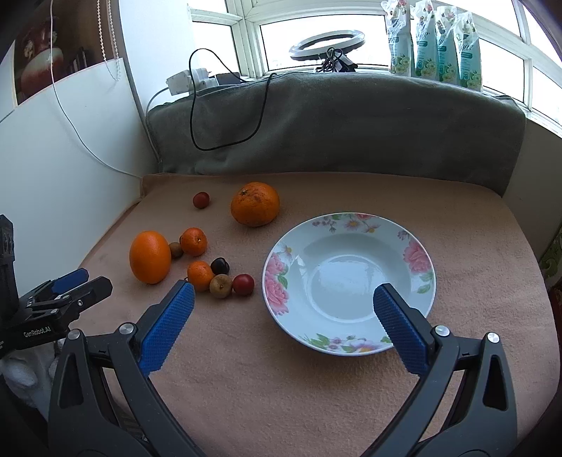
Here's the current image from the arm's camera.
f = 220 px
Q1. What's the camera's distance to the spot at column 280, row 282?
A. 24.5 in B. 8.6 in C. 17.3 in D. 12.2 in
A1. B

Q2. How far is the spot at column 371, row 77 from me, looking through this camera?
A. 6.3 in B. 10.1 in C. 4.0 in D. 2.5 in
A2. B

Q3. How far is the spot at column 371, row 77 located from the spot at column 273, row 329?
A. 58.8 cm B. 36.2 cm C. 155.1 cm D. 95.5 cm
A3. B

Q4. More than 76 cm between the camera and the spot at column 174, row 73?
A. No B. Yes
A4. A

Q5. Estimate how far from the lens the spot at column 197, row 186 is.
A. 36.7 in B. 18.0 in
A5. B

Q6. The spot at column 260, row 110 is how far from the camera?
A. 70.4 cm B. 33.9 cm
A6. B

